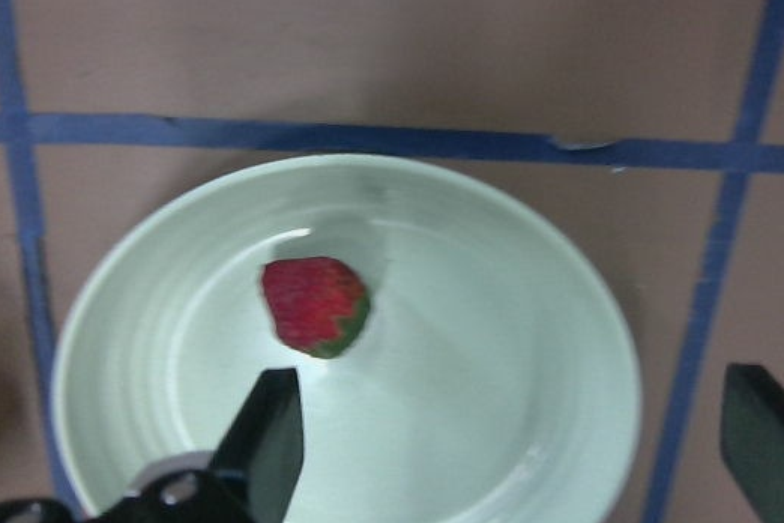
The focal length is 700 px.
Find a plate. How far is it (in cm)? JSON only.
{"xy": [472, 427], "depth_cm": 25.5}
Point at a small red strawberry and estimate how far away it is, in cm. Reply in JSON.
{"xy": [319, 302], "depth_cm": 22.7}
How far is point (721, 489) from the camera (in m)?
0.269
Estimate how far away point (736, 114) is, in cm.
21.3
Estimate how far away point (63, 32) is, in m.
0.207
